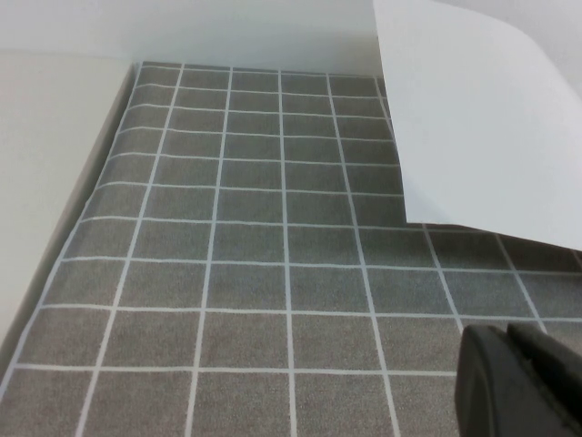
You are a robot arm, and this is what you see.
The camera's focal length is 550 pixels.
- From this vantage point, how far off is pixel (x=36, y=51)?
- Seen from the camera, pixel (x=36, y=51) lies at a depth of 56.4 cm.
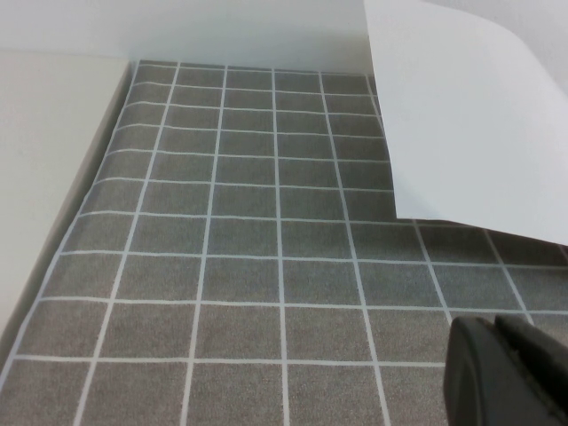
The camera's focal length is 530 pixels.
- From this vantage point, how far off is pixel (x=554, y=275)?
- Seen from the camera, pixel (x=554, y=275) lies at a depth of 35.1 cm.
